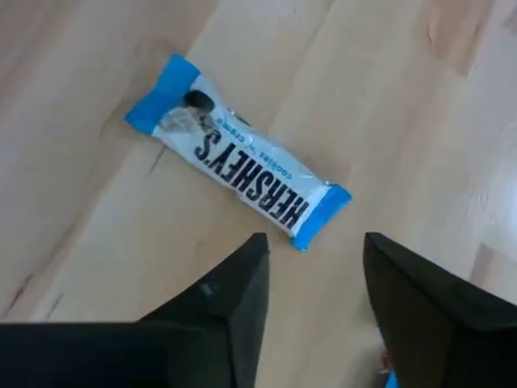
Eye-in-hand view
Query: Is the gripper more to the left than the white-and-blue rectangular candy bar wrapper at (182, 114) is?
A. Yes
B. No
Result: B
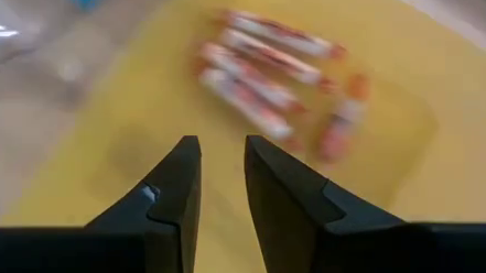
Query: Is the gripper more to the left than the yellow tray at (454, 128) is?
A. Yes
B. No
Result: A
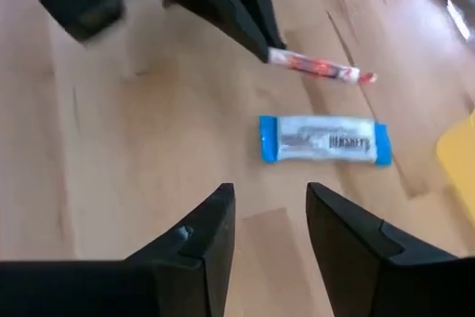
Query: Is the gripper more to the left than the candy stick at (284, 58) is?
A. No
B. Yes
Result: B
